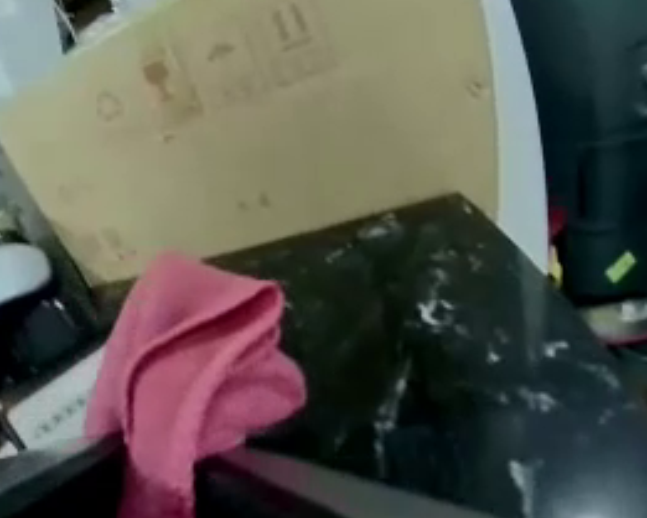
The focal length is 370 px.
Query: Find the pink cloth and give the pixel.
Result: (182, 358)
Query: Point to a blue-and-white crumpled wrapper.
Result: Not visible.
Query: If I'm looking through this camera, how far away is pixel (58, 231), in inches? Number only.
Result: 15.2
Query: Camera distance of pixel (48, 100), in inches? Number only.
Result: 11.4
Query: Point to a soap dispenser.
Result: Not in the image.
